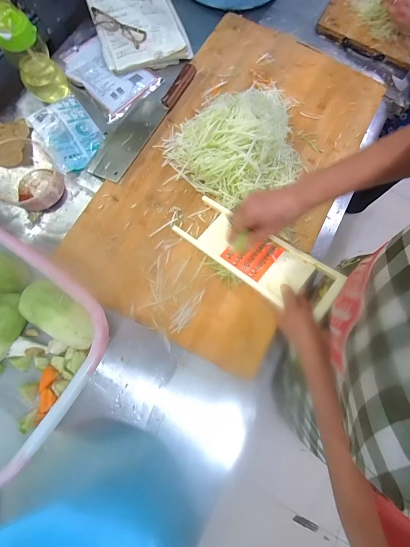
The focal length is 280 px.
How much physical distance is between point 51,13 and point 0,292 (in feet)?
2.15

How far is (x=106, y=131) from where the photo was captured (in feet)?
2.19

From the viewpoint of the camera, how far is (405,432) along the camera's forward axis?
165 millimetres

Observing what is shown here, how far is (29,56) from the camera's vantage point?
1.977ft

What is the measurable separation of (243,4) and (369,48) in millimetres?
354

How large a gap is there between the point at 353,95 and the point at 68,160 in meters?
0.69

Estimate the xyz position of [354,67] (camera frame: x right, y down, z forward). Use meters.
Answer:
(0.394, -0.543, 0.673)

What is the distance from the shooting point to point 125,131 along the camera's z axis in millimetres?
649

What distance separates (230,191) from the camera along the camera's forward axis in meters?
0.57

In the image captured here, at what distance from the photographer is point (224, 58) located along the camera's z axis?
0.66m

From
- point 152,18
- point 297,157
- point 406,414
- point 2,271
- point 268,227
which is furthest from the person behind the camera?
point 152,18

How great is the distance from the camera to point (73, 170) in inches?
25.60

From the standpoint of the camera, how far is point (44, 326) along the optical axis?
1.733 ft

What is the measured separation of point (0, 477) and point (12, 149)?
60.5 cm

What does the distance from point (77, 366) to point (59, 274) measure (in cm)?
18.0

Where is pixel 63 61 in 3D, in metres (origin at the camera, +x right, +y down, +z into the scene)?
(-0.340, -0.518, 0.693)

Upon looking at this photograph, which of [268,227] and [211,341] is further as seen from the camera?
[211,341]

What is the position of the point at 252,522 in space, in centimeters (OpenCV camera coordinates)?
(24.9, 123.8, 148.0)

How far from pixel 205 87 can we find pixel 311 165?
1.049ft

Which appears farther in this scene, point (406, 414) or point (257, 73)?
point (257, 73)

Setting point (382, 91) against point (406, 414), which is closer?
point (406, 414)

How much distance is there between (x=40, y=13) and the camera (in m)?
0.66

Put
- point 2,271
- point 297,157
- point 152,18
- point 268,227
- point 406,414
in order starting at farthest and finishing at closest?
point 152,18 → point 297,157 → point 2,271 → point 268,227 → point 406,414
